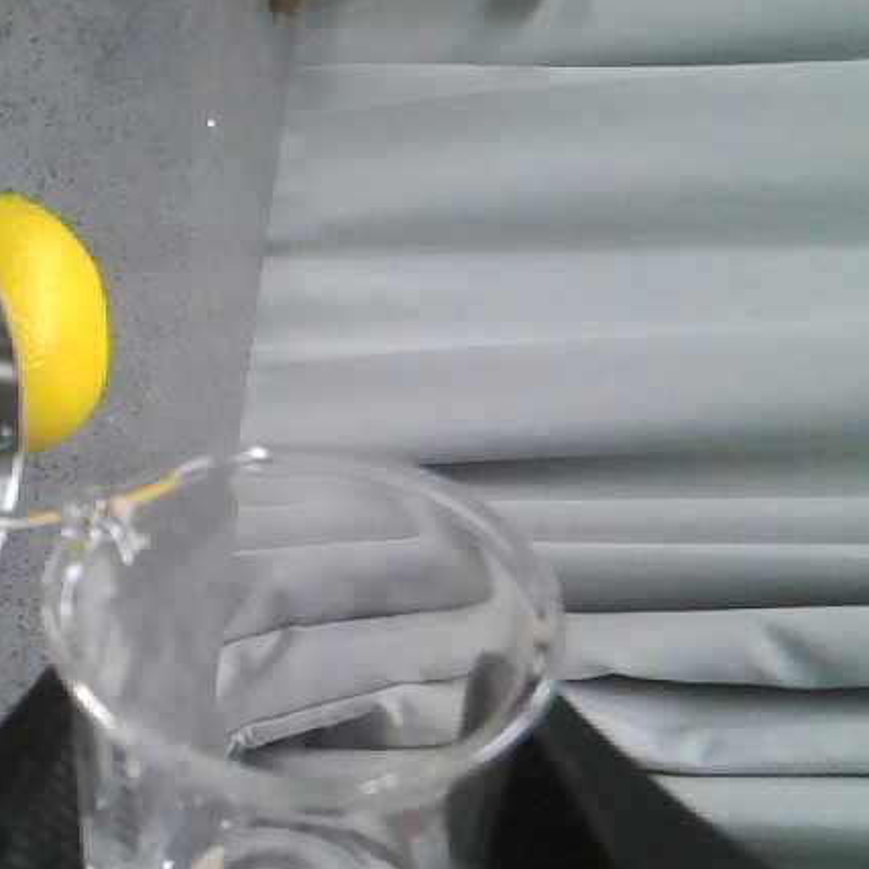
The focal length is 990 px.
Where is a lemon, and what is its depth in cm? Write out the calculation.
Location: (47, 279)
Edges: (6, 191), (81, 421)
Span in the image = sqrt((81 - 6)^2 + (421 - 191)^2) = 242 px
Physical span: about 7.8 cm
Depth = focal length * physical span / span in the image = 990 * 7.8 / 242 = 31.9 cm
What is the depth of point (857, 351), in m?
0.631
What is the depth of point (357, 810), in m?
0.086
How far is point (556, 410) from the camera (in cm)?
66.7
